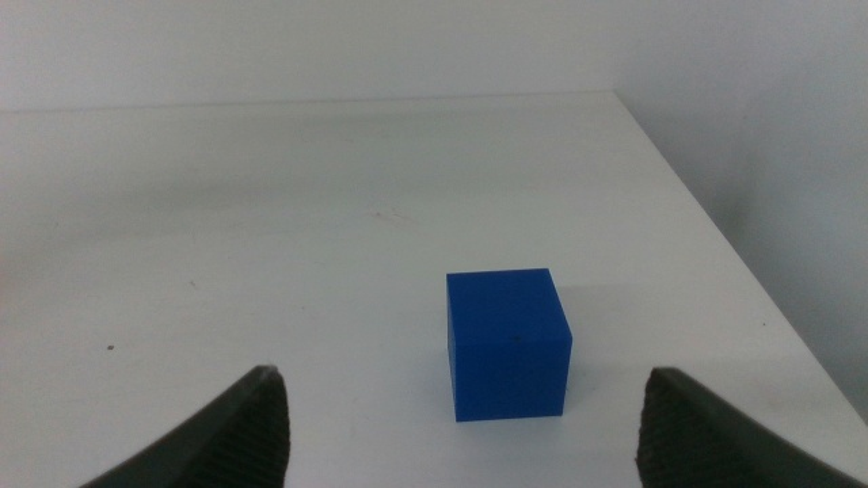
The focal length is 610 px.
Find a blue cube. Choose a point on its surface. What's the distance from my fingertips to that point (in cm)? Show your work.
Where the fingertips would meet: pixel (468, 406), depth: about 11.9 cm
Blue cube: pixel (506, 344), depth: about 26.1 cm
Ahead = object depth - fingertip depth = 26.1 - 11.9 = 14.2 cm
Right of the fingertips: about 2.4 cm
Down from the fingertips: about 1.2 cm
Straight-line distance = sqrt(ahead^2 + right^2 + down^2) = sqrt(14.2^2 + 2.4^2 + 1.2^2) = 14.5 cm
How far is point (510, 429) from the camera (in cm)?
28.6
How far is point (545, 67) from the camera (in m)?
0.621
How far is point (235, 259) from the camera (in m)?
0.398
